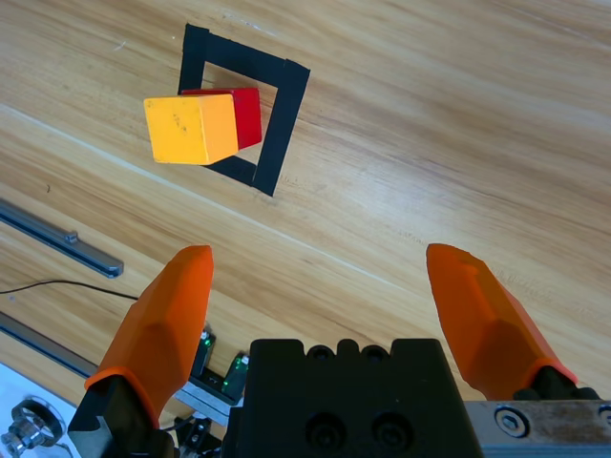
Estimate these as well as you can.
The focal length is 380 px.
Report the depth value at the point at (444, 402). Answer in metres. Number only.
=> 0.069
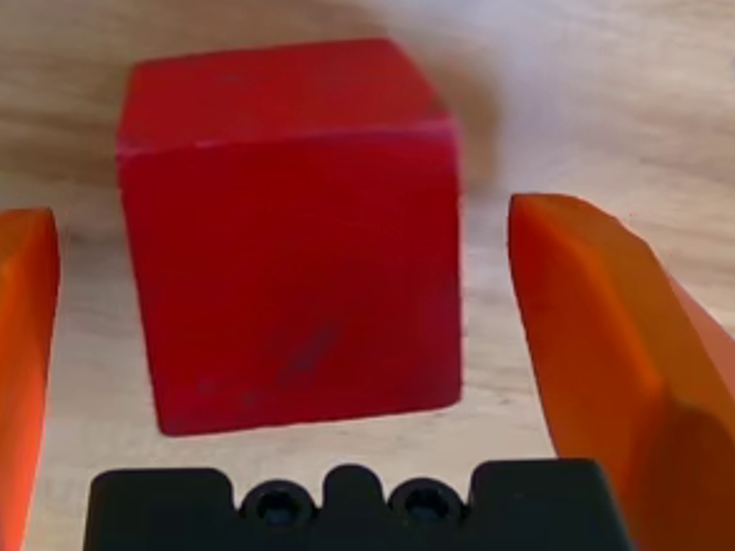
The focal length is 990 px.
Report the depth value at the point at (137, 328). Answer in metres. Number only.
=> 0.166
